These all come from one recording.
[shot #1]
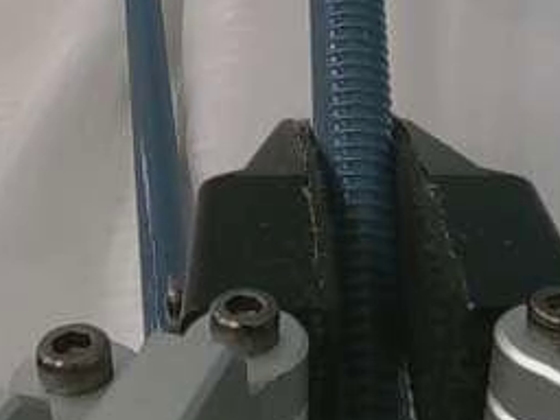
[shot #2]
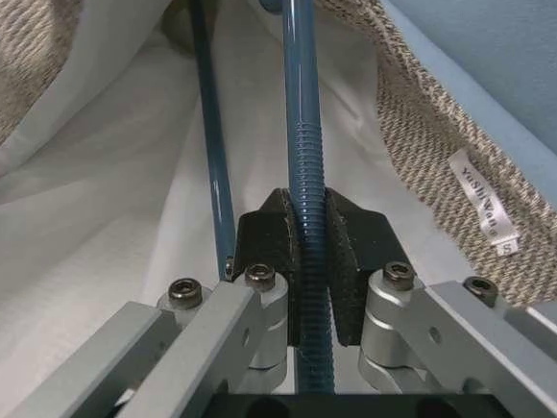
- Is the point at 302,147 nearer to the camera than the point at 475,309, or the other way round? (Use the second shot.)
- The point at 475,309
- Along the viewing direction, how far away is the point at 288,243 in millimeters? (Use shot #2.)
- 128 mm
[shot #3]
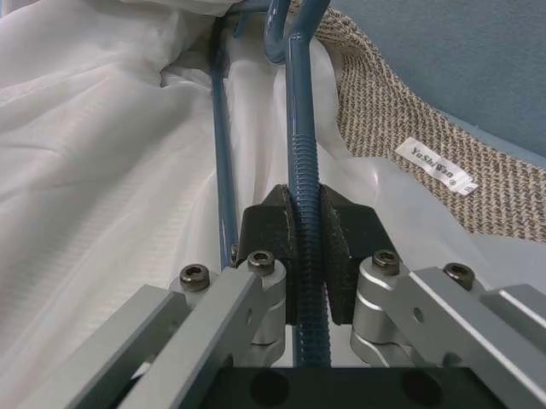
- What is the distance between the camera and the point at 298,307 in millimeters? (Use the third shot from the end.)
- 115 mm
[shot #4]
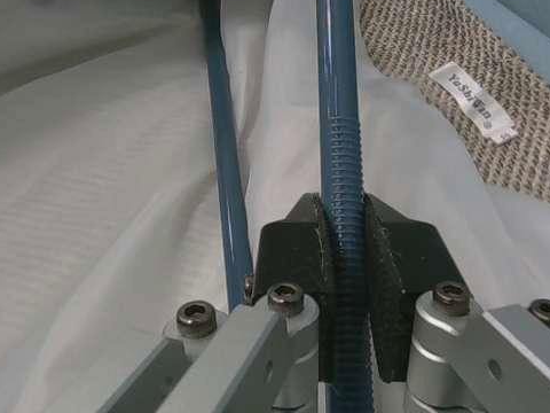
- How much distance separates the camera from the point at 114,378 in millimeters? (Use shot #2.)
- 76 mm
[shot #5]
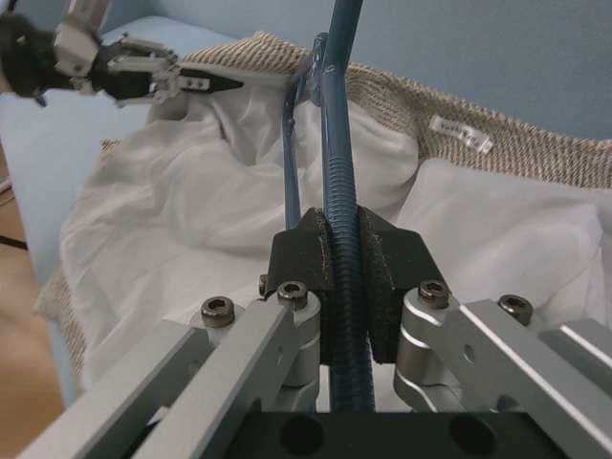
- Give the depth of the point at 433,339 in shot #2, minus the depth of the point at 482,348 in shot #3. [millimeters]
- 26 mm
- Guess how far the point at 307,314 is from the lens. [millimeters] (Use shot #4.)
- 106 mm
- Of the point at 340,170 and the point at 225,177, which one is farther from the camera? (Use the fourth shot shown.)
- The point at 225,177
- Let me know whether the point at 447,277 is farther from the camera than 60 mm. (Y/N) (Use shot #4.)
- Y
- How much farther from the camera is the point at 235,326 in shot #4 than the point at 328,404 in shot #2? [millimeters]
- 26 mm
